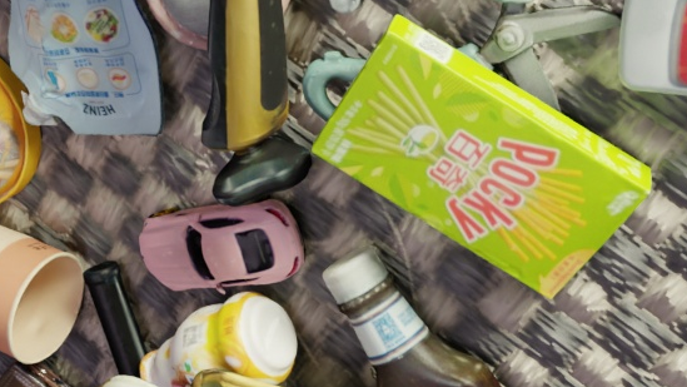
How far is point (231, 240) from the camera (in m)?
0.711
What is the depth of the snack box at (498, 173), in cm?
60.4
